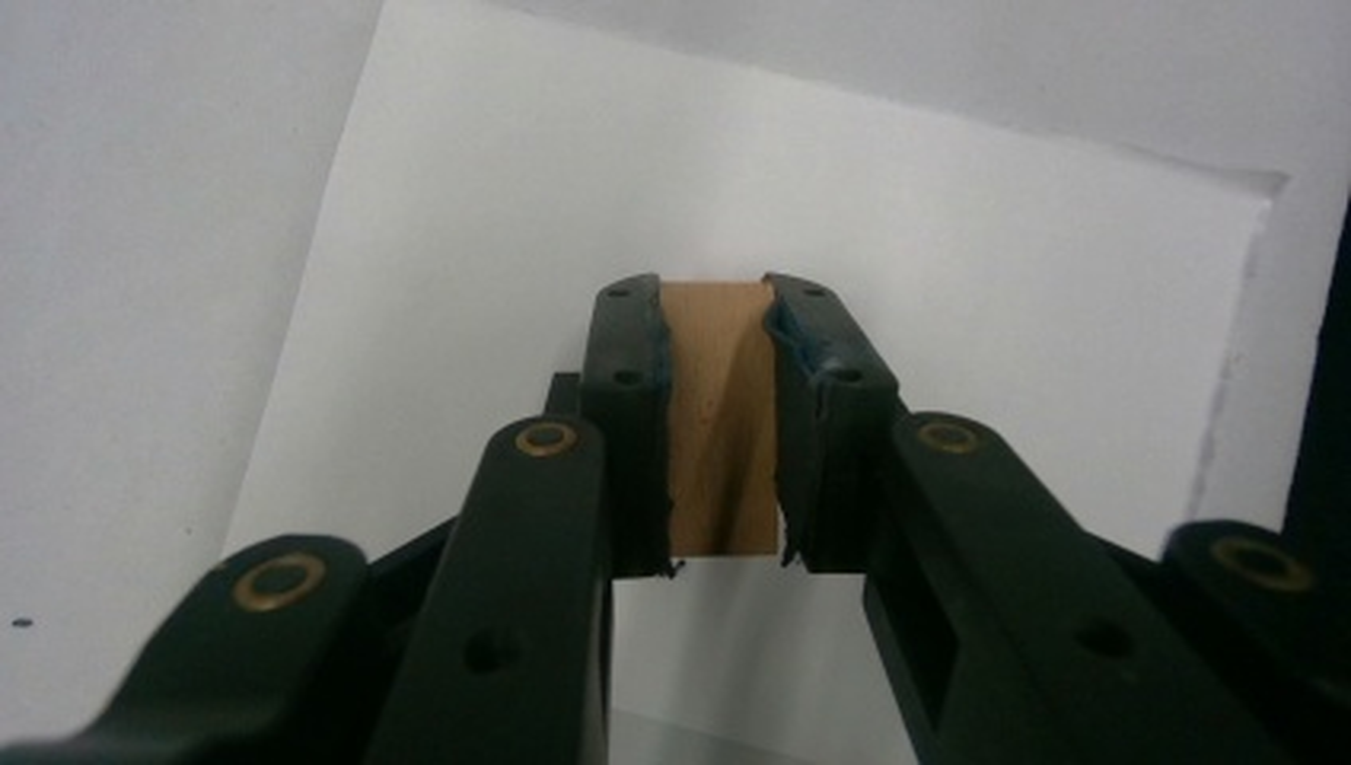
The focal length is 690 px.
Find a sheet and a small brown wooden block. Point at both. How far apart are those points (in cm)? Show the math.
Sheet: pixel (989, 320), depth ≈ 11.1 cm
Small brown wooden block: pixel (721, 419), depth ≈ 10.0 cm
Gap in the image plane ≈ 4.6 cm
Depth gap = 11.1 − 10.0 = 1.1 cm
Straight-line distance = √(gap in the image plane² + depth gap²) = √(4.6² + 1.1²) = 4.7 cm
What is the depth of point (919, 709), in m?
0.072
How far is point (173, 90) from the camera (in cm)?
11.7
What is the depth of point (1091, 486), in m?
0.109
